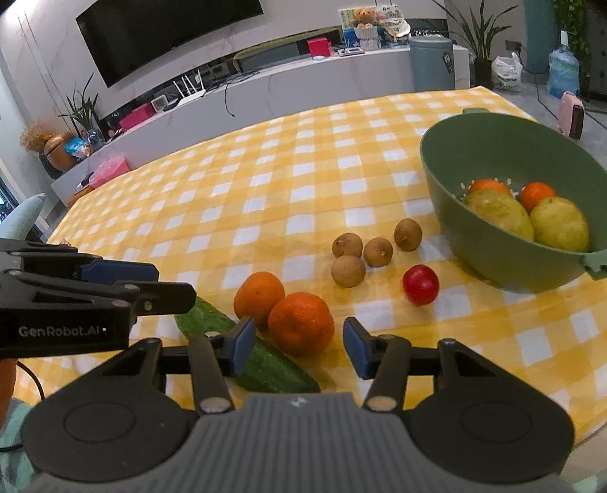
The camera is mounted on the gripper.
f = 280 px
How much more depth does the spot at pixel (379, 31) have than the spot at pixel (124, 236) in millimetres? Return JSON.
Answer: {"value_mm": 880}
dist the spot at pixel (379, 31) to the spot at pixel (447, 230) in millimetres? Return JSON.
Answer: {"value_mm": 1770}
Camera-to-spot at pixel (360, 207) range in millimetres? Return JSON.
Answer: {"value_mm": 296}
Check whether the distance from the camera to the spot at pixel (445, 38) is below 600 mm. Return JSON.
Answer: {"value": false}
depth of the spot at pixel (153, 43) relative to the spot at pixel (447, 230), how much more
(in millimetres) Return JSON.
Answer: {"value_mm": 1045}
